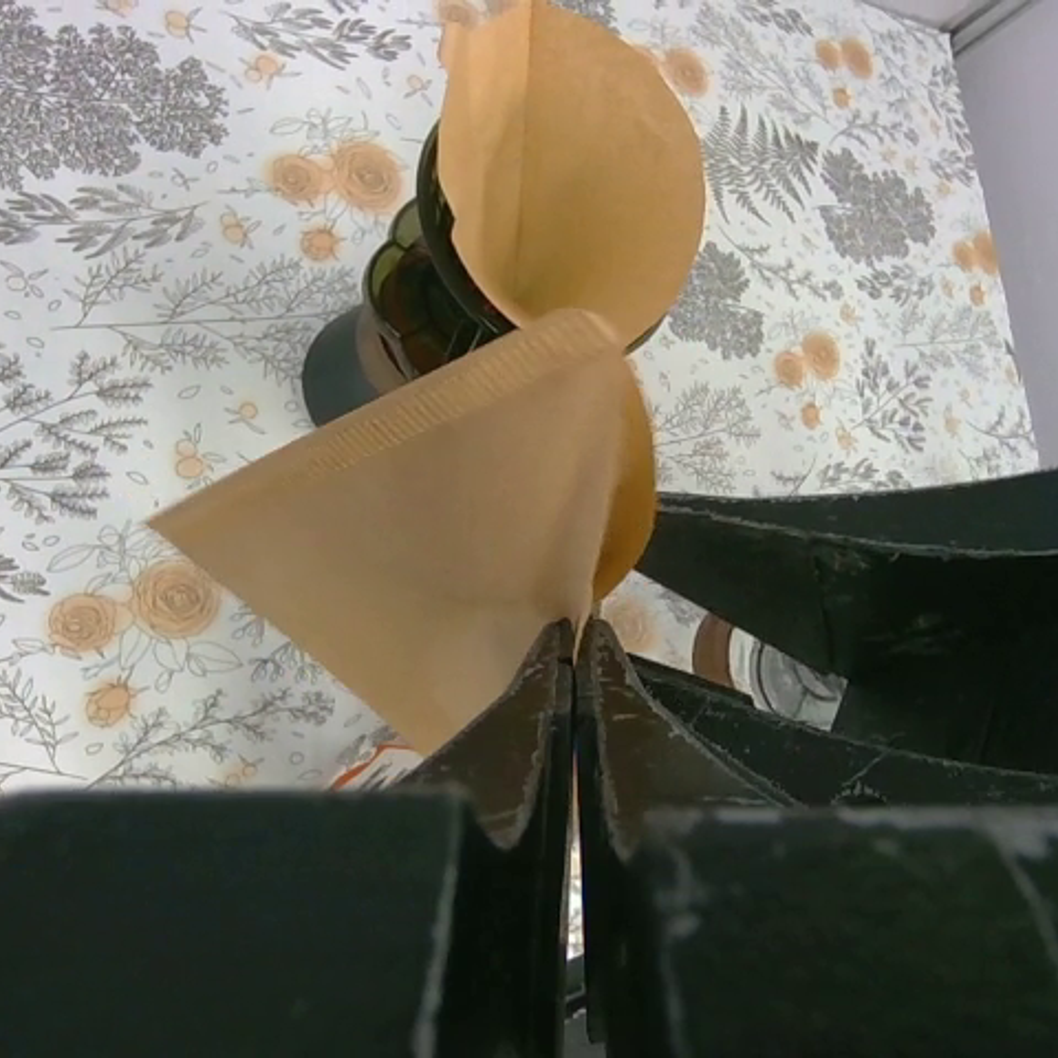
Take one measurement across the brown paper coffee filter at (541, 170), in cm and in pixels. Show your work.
Real size ≈ 8.7 cm
Edge pixels: (438, 166), (700, 177)
Size in pixels = √((700 - 438)² + (177 - 166)²) = 262 px
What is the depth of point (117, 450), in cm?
41.4
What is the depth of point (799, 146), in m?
0.708
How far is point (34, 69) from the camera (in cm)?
42.1
